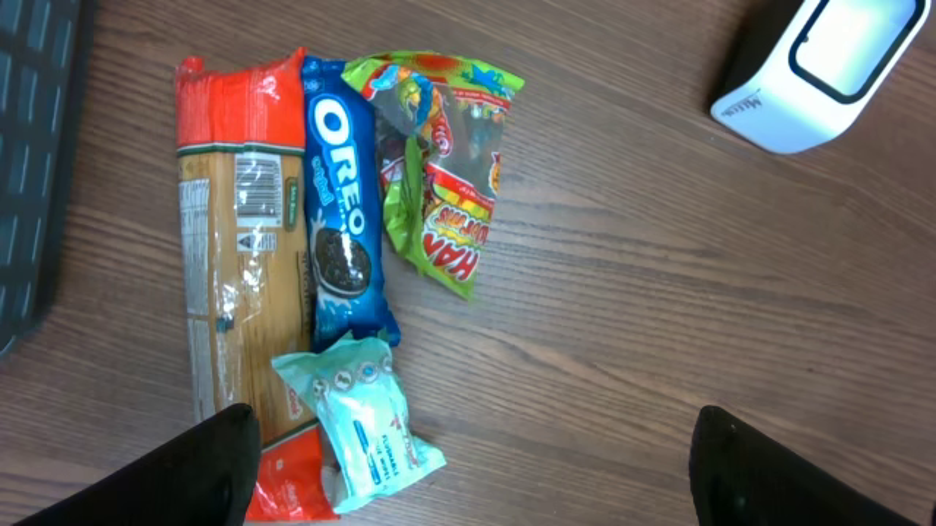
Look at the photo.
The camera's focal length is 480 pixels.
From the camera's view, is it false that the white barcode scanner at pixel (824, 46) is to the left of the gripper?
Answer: yes
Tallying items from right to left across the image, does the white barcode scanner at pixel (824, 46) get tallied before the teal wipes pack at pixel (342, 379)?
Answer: yes
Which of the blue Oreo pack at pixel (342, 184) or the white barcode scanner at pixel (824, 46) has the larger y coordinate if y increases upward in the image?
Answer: the white barcode scanner
